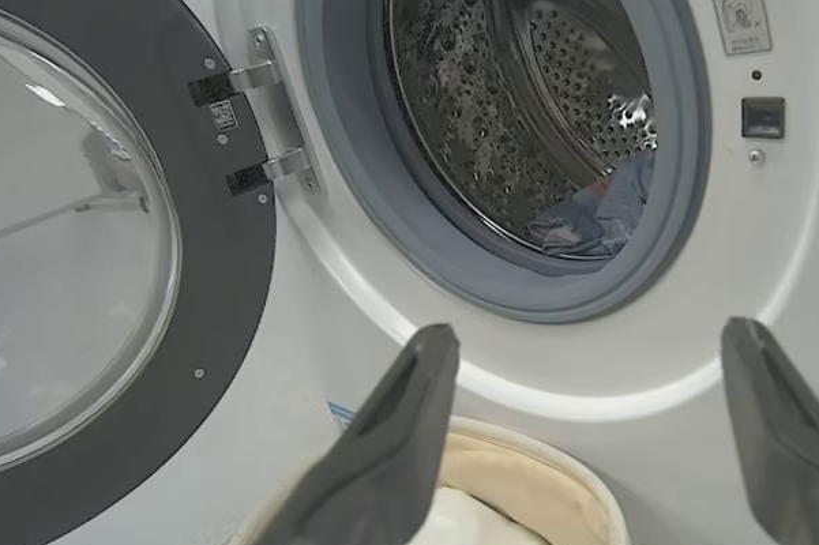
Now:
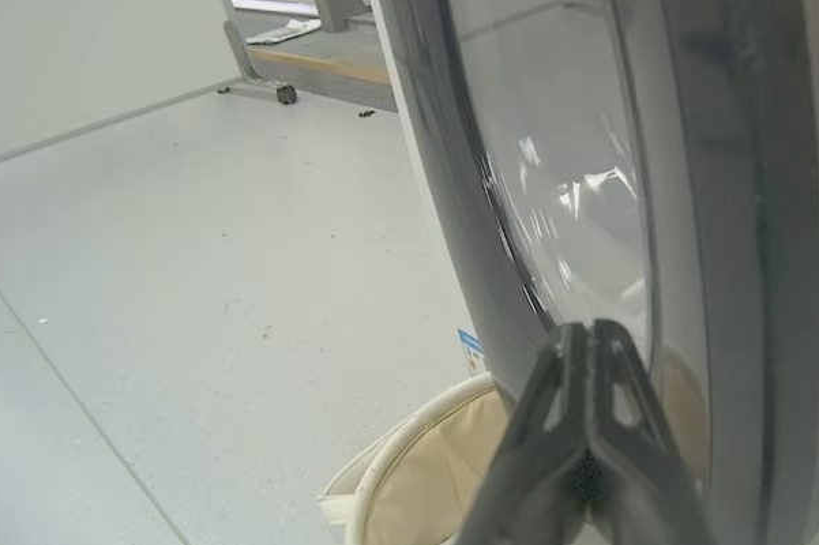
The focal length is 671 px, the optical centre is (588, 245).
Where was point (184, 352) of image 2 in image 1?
hidden
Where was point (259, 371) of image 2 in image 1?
hidden
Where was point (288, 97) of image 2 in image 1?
hidden
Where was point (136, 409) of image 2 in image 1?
hidden
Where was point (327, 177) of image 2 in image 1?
hidden
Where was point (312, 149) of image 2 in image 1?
hidden
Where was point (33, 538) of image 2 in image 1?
out of view
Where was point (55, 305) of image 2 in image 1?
out of view
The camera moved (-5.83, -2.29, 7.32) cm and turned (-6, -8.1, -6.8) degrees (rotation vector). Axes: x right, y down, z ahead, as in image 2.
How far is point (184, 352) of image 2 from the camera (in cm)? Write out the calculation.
Same point in image 1: hidden, so can't triangulate
Depth by eye ≈ 98.1 cm
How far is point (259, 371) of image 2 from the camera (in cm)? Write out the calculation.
Same point in image 1: hidden, so can't triangulate
Depth by eye ≈ 93.0 cm
